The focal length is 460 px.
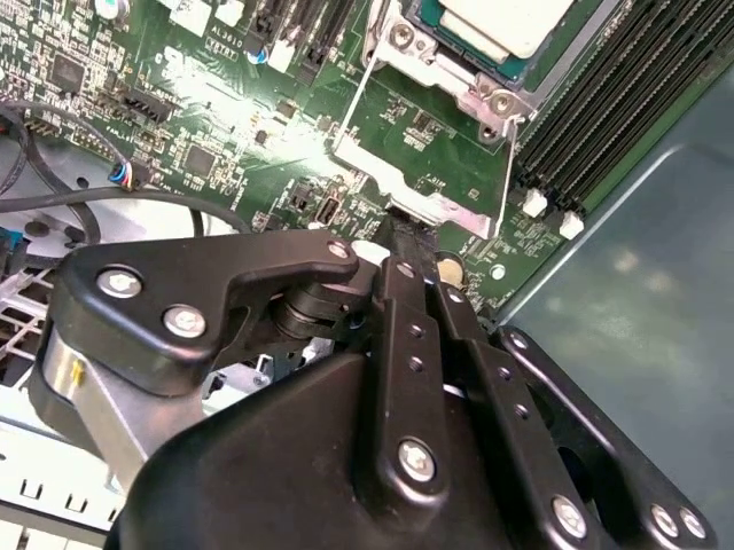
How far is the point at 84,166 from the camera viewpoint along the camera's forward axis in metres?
0.212

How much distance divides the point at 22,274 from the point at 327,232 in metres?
0.169

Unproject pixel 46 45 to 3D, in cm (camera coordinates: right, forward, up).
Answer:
(-12.3, 17.4, 8.8)

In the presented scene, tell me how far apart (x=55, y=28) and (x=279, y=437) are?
0.622ft

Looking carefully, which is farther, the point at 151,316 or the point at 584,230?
the point at 584,230

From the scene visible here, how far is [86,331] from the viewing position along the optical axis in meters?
0.066

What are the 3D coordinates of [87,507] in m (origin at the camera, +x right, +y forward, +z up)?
(-0.122, 0.197, -0.103)

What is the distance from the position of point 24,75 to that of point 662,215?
10.09 inches

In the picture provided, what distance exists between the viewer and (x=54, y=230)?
0.236 m

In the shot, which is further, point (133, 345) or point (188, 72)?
point (188, 72)

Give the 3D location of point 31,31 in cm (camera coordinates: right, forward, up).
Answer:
(-12.7, 17.1, 9.2)

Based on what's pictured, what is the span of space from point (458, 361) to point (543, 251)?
13.6cm

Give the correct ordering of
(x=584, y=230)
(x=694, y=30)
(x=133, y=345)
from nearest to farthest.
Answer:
(x=133, y=345)
(x=694, y=30)
(x=584, y=230)

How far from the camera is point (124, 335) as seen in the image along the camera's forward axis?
0.212ft

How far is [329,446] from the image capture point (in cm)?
6.6

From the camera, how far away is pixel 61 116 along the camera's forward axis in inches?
7.43

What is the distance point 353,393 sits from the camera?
79 millimetres

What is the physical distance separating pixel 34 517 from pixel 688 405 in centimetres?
26.7

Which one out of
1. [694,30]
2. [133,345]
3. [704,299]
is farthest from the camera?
[694,30]

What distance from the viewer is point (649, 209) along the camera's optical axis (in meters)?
0.179

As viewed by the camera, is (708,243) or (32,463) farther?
(32,463)

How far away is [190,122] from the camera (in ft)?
0.619

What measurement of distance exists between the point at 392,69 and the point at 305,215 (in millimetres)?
73
